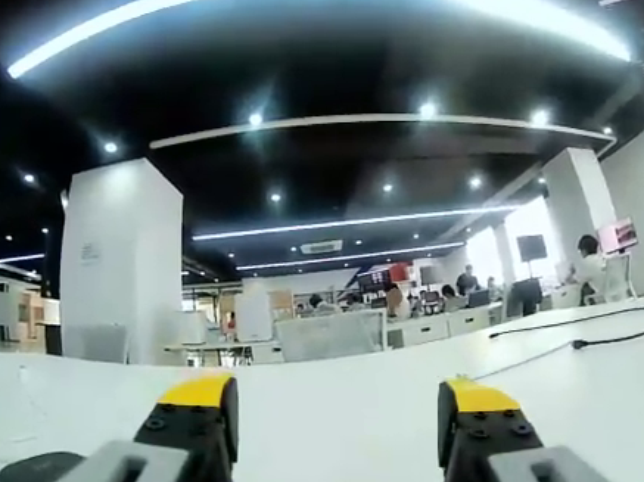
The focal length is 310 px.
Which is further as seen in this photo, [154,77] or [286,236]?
[286,236]

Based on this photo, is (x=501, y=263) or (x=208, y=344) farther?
(x=501, y=263)

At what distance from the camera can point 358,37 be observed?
2095 mm

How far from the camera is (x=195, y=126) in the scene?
293.1 centimetres

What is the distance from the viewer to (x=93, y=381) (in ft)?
1.996

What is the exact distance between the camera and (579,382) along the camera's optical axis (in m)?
0.267

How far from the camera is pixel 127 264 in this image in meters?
2.370

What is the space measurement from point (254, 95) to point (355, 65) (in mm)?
982

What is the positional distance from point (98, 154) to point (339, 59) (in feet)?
9.773

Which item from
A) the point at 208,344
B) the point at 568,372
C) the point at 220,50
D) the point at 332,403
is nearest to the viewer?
the point at 568,372

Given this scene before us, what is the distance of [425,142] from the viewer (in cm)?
368.8

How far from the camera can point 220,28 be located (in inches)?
72.97

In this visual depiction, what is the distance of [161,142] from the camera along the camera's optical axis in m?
2.774

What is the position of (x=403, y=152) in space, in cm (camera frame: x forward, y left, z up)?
(391.6, -107.3, 117.0)

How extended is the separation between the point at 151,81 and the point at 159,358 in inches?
99.68

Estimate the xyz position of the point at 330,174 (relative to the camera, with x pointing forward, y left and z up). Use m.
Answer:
(4.322, -0.124, 0.933)

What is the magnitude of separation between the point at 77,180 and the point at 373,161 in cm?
369.5
